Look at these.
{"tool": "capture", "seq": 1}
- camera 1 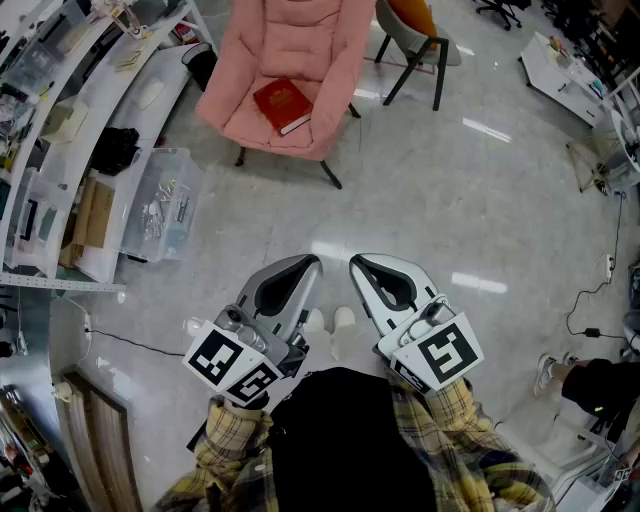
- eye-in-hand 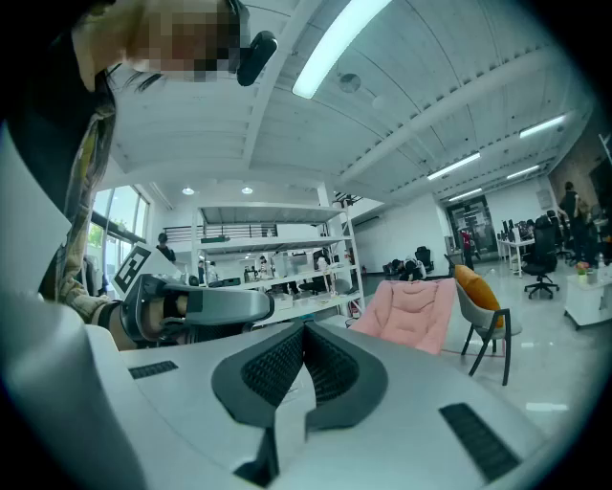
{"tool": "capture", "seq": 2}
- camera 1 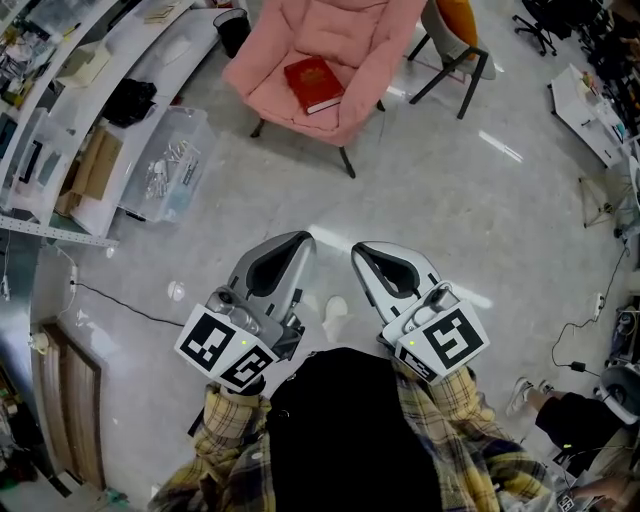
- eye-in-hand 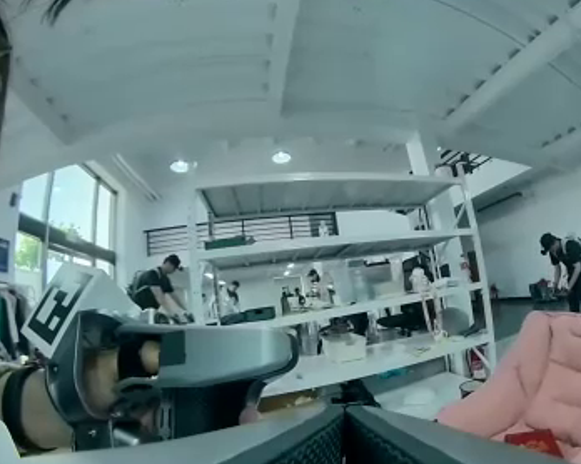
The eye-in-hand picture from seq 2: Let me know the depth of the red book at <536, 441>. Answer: 0.40 meters
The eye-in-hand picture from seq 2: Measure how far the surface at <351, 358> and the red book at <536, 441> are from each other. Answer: 1.22 meters
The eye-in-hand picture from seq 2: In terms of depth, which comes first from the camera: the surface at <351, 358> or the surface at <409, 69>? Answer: the surface at <351, 358>
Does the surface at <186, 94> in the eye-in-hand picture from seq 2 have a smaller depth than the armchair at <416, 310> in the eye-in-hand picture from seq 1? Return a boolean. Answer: false
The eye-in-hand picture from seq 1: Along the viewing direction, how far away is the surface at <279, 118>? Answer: 1.43 meters
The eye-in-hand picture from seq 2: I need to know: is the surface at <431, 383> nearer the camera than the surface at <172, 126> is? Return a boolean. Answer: true
